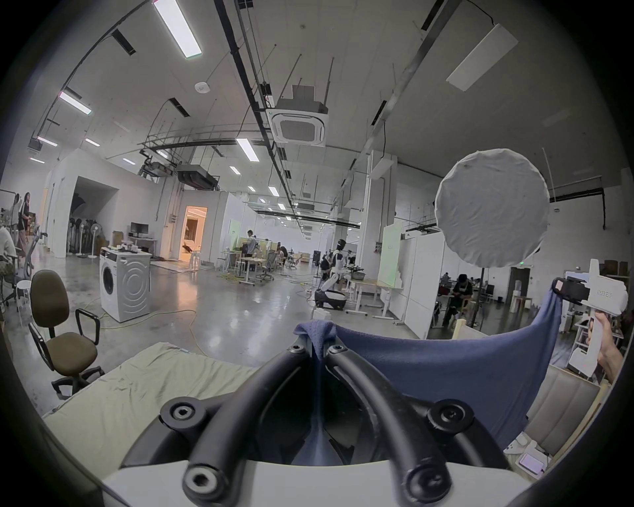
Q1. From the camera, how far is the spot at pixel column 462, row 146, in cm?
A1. 405.1

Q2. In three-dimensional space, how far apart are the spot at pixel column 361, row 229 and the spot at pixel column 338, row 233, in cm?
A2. 138.0

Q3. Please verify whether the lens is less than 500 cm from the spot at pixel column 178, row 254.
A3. no

